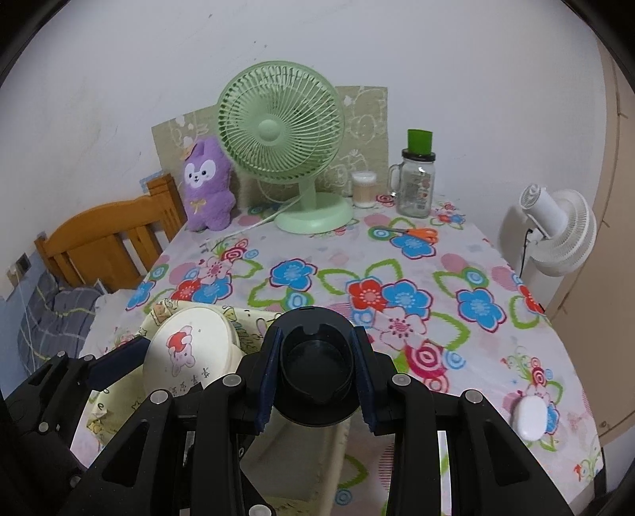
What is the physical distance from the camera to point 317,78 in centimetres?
26.5

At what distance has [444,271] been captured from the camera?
0.348 meters

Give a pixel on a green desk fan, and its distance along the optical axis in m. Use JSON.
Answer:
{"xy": [282, 131], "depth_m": 0.312}

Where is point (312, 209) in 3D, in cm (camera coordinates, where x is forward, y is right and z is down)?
(50.1, -0.7, -13.1)

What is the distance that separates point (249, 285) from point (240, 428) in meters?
0.312

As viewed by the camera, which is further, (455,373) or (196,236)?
(196,236)

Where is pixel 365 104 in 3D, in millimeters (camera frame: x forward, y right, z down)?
(457, 114, -383)

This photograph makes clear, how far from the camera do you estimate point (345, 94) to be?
443mm

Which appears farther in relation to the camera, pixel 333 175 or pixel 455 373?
pixel 333 175

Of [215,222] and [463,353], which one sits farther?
[215,222]

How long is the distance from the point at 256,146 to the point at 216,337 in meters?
0.315

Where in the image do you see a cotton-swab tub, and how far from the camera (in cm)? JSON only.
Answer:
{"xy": [364, 189], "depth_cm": 51.4}

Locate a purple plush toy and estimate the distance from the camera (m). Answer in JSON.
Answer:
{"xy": [207, 187], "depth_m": 0.477}

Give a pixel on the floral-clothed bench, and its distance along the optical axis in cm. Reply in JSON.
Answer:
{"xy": [437, 254], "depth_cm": 38.2}

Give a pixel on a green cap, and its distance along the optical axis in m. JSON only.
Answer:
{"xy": [420, 142], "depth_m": 0.392}

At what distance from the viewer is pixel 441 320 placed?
0.916 feet

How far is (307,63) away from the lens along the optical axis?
0.390m

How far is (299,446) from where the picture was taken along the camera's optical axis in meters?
0.180

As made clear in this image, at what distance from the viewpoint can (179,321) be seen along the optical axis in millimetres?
137

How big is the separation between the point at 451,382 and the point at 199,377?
0.240 m

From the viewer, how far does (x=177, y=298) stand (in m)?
0.361

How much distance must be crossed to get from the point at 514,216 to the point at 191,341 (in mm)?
932

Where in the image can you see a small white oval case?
[530, 417]
